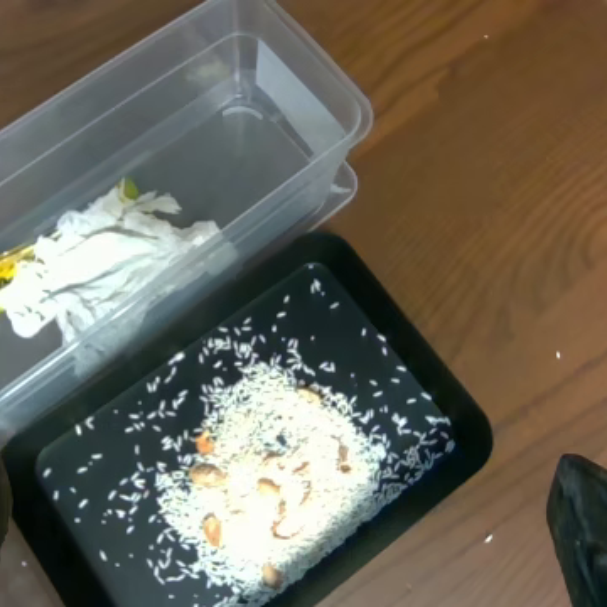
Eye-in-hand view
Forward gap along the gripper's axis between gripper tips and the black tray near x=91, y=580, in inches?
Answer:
Approx. 6.8 in.
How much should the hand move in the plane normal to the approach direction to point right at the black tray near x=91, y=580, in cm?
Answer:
You'd move 11.8 cm to the left and 24.1 cm down.
